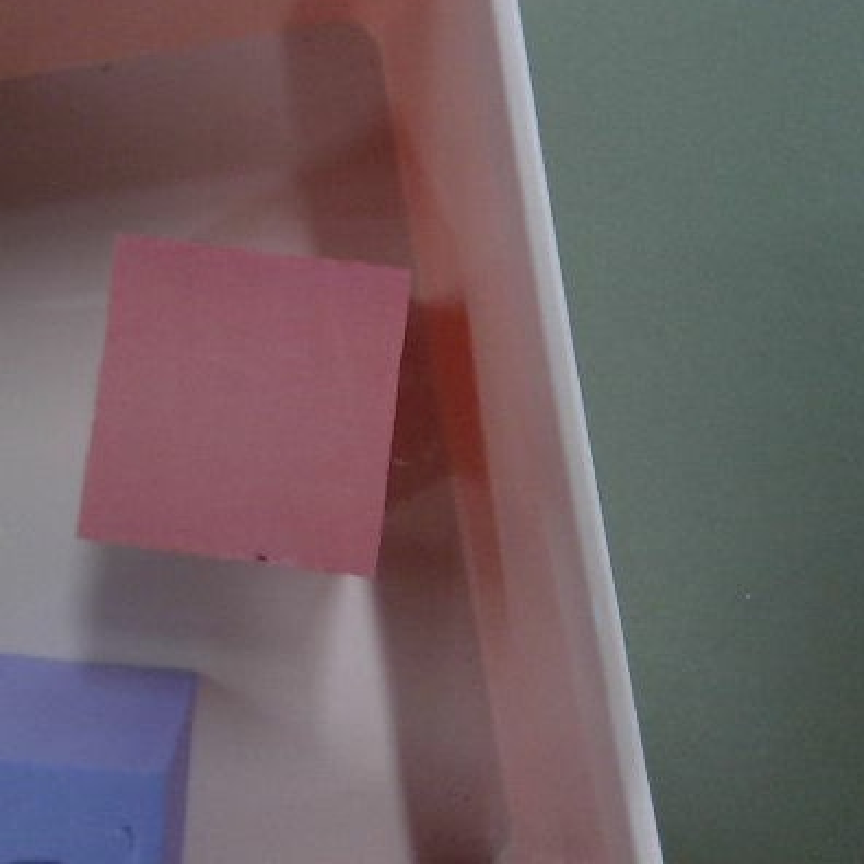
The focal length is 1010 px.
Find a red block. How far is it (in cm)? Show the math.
Pixel: (248, 370)
Opposite edges: (226, 556), (266, 254)
Size in the image = √((266 - 226)² + (556 - 254)²) = 305 px
Actual size ≈ 6.1 cm
Depth = focal length × actual size / size in the image = 1010 × 6.1 / 305 = 20.2 cm
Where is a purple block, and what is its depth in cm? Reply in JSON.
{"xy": [29, 760], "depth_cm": 20.3}
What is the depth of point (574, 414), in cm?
16.3
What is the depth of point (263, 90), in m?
0.264
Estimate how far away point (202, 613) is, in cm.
26.2
